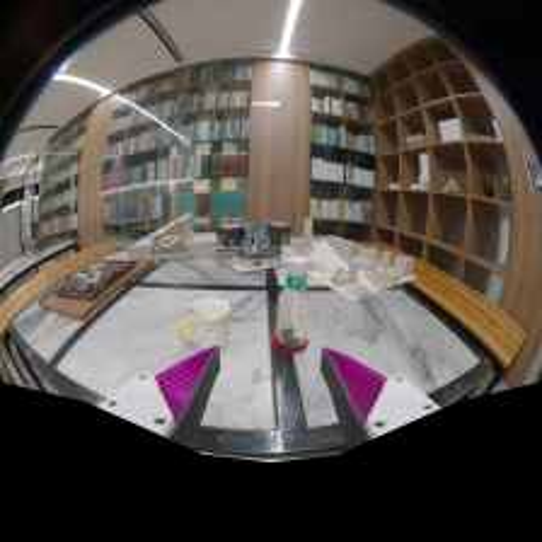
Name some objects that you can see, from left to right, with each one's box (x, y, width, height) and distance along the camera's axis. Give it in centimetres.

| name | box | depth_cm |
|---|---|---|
| bookshelf | [99, 60, 155, 180] | 213.8 |
| white architectural model | [128, 213, 90, 46] | 110.7 |
| white yellow mug | [177, 298, 53, 50] | 50.1 |
| teal book | [177, 194, 21, 21] | 243.7 |
| teal book | [211, 191, 36, 24] | 246.4 |
| clear glass bottle | [276, 256, 34, 92] | 41.9 |
| white architectural model | [307, 237, 109, 63] | 83.4 |
| bookshelf | [310, 65, 65, 175] | 259.8 |
| wooden cube shelf | [397, 232, 26, 27] | 216.4 |
| wooden cube shelf | [399, 191, 29, 46] | 202.2 |
| wooden cube shelf | [428, 244, 32, 34] | 179.3 |

